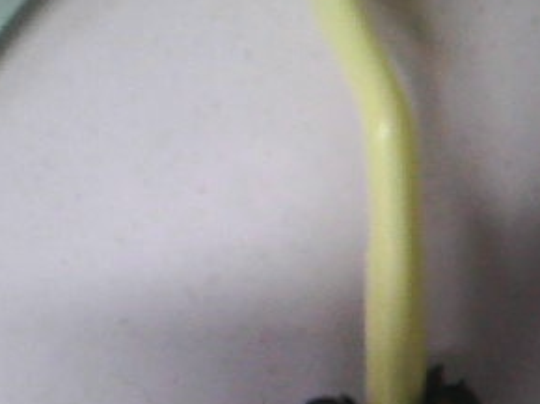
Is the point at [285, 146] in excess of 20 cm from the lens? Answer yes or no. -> no
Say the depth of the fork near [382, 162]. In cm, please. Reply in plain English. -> In this image, the depth of the fork near [382, 162] is roughly 11.8 cm.
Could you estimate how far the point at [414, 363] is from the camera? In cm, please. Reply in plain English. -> The distance from the camera to the point at [414, 363] is 11.4 cm.
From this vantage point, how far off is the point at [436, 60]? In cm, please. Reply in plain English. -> Looking through the camera, the point at [436, 60] is about 12.3 cm away.
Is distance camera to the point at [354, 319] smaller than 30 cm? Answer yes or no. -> yes
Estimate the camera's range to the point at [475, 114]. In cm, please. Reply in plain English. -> Seen from the camera, the point at [475, 114] lies at a depth of 12.2 cm.
